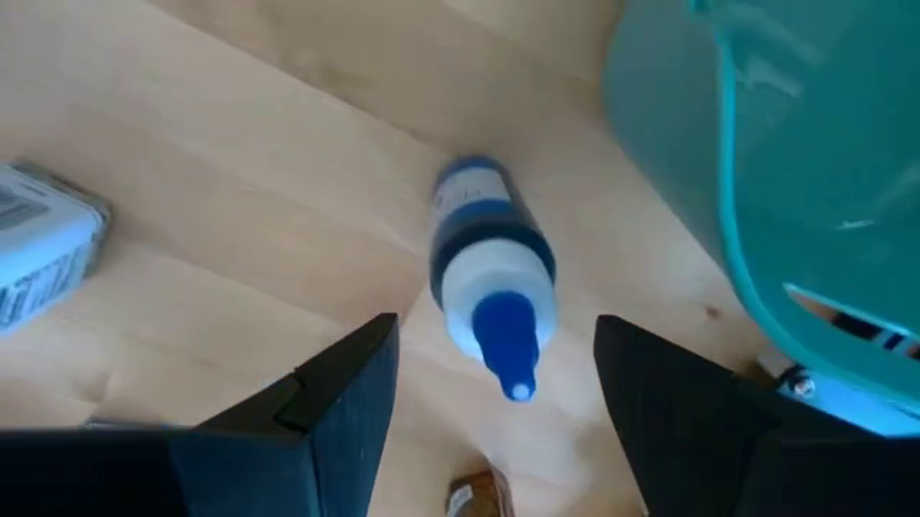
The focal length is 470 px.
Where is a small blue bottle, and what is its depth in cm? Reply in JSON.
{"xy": [493, 263], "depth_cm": 10.5}
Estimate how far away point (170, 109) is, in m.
0.172
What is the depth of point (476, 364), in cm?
22.2
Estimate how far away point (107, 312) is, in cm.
20.4
